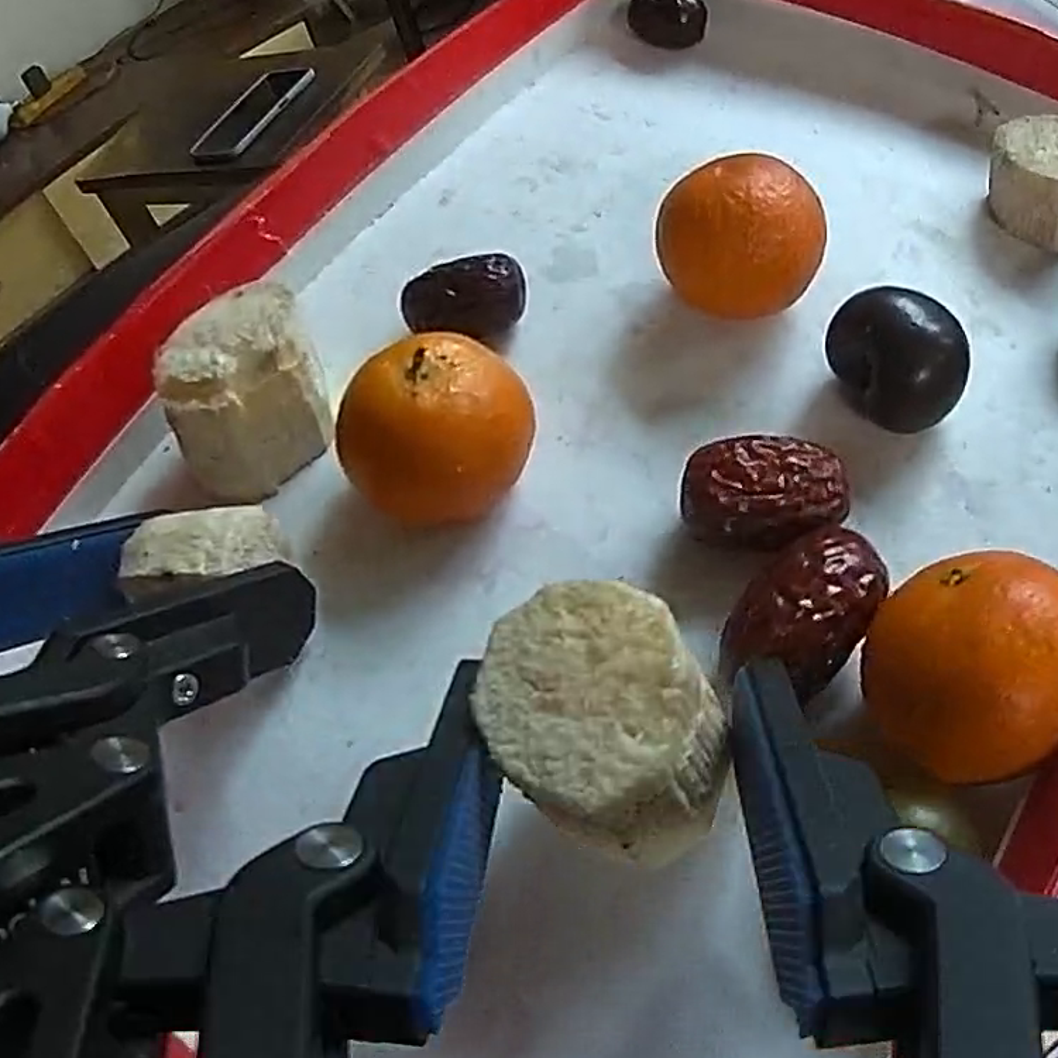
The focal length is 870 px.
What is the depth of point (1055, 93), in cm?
20.8
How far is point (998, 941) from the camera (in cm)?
6.1
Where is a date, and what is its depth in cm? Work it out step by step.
Location: (752, 491)
Opposite edges: (680, 492), (849, 492)
Apparent size = 849 - 680 = 169 px
Physical size ~ 2.9 cm
Depth = focal length * physical size / apparent size = 870 * 2.9 / 169 = 14.9 cm
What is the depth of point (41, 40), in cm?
137.3
